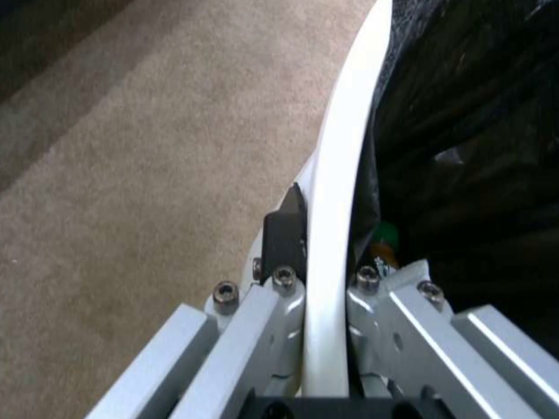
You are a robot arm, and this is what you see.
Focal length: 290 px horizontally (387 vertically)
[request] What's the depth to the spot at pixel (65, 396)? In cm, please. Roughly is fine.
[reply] I'd estimate 37 cm.
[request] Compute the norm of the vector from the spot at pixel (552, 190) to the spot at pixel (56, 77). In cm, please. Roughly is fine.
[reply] The distance is about 74 cm.
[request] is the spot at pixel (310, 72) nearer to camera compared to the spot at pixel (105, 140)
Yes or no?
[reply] no
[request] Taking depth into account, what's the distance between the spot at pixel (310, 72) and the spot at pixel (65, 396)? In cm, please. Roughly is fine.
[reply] Roughly 65 cm.
